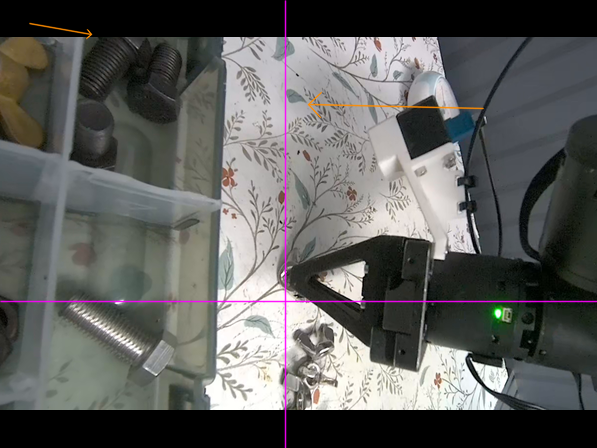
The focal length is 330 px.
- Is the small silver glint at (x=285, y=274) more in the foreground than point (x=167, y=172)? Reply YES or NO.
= NO
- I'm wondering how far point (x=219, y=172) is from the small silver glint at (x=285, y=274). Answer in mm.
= 98
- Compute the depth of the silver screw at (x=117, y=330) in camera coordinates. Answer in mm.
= 163
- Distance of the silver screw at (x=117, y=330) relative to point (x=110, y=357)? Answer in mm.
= 22
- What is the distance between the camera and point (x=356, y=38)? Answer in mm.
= 389
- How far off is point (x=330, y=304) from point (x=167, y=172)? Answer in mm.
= 129
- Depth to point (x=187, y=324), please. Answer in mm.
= 179
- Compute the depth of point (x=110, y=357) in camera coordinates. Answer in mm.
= 174
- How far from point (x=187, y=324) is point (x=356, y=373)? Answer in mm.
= 179
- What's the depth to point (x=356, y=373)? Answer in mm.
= 293
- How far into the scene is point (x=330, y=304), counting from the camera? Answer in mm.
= 226
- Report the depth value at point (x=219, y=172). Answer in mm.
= 179
